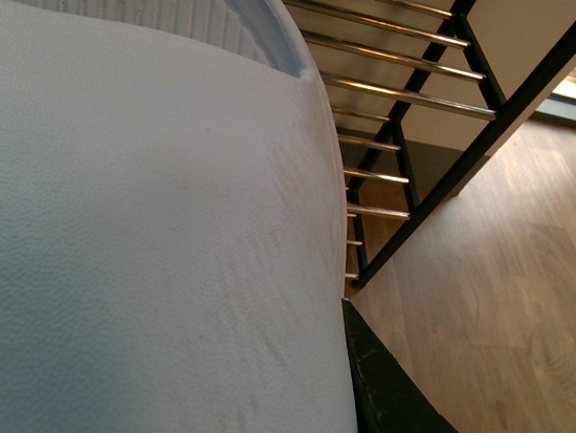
the spot at [127, 86] distance from viewpoint - 6.9 cm.
distance from camera to the spot at [186, 27] - 10.1 cm.
est. distance the spot at [1, 328] to the spot at [364, 353] - 5.7 cm.
lens-to-spot at [364, 353] distance - 7.5 cm.
distance the spot at [62, 362] to the spot at [127, 86] - 4.3 cm.
lens-to-spot at [1, 328] distance - 5.6 cm.
sensor-to-spot at [209, 218] distance - 6.4 cm.
